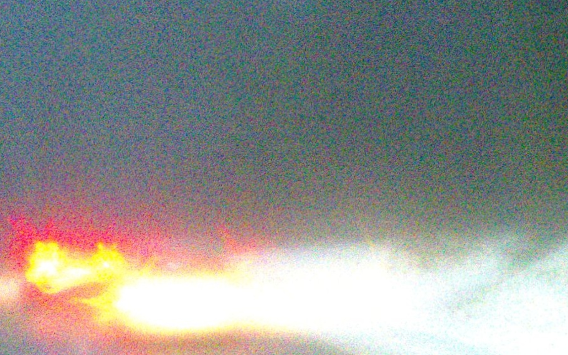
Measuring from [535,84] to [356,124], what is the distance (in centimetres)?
1644

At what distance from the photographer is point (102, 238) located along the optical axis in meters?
44.9

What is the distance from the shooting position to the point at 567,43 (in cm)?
3575

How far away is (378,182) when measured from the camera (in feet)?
159

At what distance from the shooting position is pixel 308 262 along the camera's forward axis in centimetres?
4755

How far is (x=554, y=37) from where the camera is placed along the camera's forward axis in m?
36.7

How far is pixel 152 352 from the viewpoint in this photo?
2728cm

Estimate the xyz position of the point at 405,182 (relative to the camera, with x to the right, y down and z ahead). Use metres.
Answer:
(2.77, 0.12, 48.49)

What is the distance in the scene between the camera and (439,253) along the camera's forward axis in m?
44.9

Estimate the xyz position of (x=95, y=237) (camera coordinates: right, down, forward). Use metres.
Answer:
(-3.97, 1.25, 45.14)

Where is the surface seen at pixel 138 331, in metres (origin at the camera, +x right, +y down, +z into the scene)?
(-1.85, 1.94, 27.19)

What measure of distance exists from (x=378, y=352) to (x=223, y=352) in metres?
2.80

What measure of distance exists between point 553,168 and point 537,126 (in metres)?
0.89

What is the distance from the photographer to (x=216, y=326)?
89.3 feet

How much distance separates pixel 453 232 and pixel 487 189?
1483 millimetres

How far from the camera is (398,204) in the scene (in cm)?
4765

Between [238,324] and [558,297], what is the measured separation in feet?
15.3
